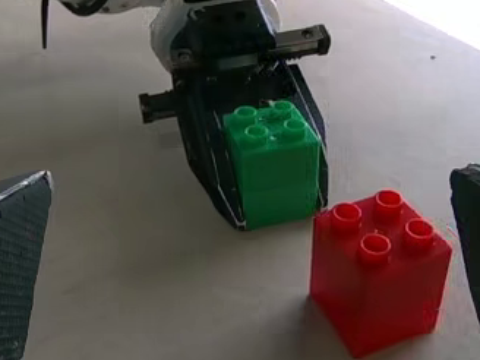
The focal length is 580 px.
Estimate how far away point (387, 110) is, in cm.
29.5
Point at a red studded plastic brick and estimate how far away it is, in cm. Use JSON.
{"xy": [379, 265], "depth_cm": 16.6}
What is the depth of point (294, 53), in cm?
26.3
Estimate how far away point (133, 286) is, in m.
0.21
